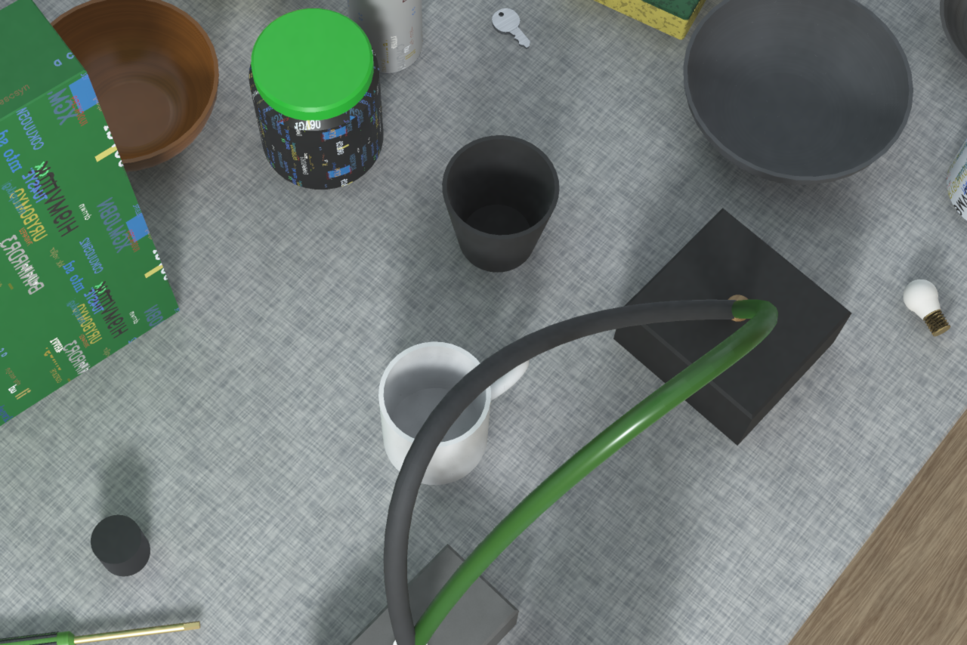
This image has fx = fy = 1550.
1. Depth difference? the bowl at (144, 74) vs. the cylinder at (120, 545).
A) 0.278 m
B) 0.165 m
B)
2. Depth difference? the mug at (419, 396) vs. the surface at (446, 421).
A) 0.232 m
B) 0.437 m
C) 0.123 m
A)
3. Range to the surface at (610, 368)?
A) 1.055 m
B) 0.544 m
A)
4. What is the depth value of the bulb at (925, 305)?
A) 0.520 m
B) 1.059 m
B)
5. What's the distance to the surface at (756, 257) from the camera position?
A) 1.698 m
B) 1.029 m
B)
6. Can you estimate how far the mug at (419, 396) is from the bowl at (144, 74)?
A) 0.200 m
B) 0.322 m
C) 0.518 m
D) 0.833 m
B)
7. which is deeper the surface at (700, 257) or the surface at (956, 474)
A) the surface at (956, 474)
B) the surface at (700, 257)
A)
